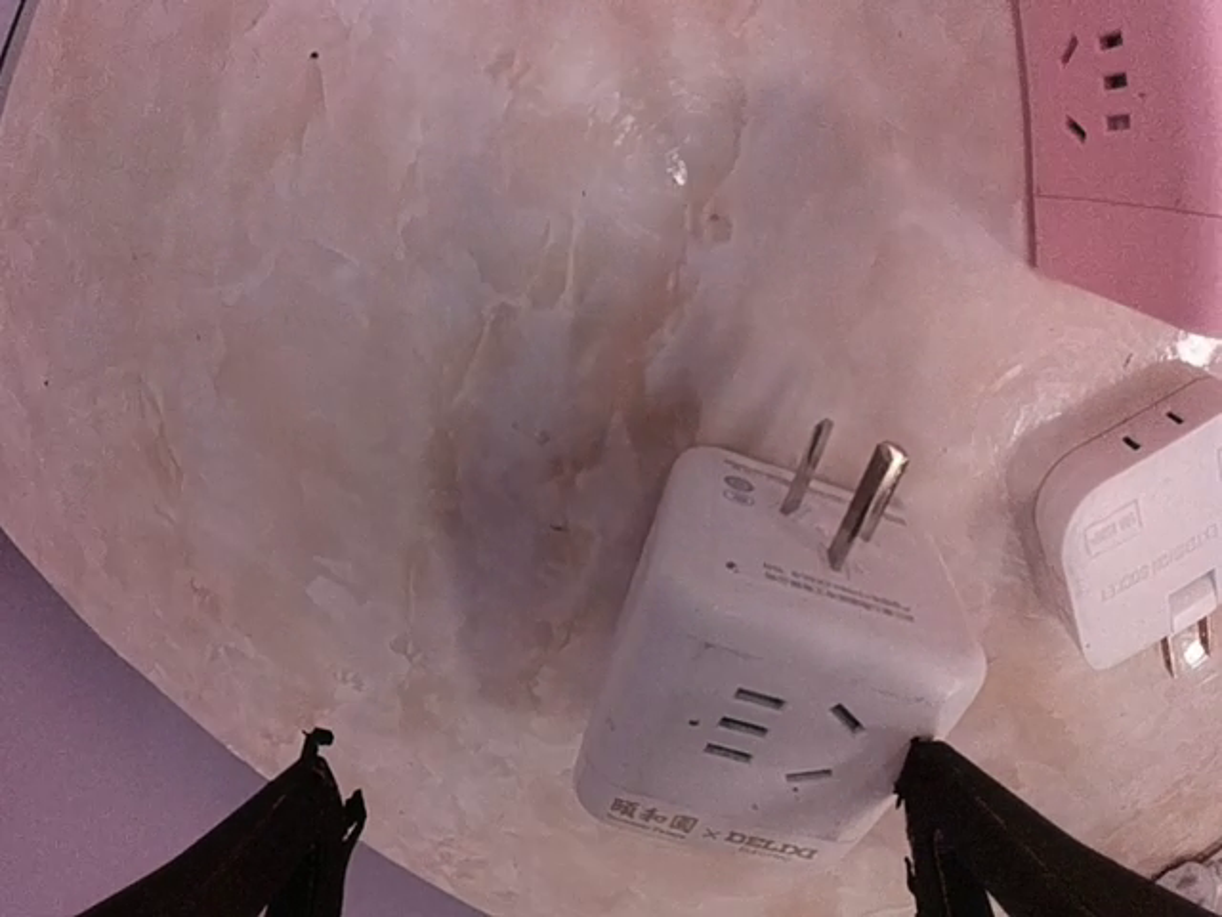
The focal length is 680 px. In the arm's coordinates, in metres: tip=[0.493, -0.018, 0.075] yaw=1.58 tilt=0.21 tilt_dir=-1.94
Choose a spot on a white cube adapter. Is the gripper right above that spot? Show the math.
White cube adapter: pixel (774, 669)
Where the gripper would land: (631, 755)
Gap right in the picture ≈ 0.020 m
Gap up in the picture ≈ 0.020 m
Picture right, in the arm's axes = (cos(yaw), sin(yaw)) = (cos(1.58), sin(1.58)) = (-0.009, 1.000)
Picture up, in the arm's axes = (-sin(yaw), cos(yaw)) = (-1.000, -0.009)
Move = gap right * picture right + gap up * picture up = 0.020 * (-0.009, 1.000) + 0.020 * (-1.000, -0.009) = (-0.020, 0.020) m
Goal = tip + move = (0.493, -0.018) + (-0.020, 0.020) = (0.473, 0.002) m
Length of the move = sqrt((-0.020)^2 + 0.020^2) = 0.028 m
Lined up (within 0.02 m)? 0.028 >= 0.02, so no
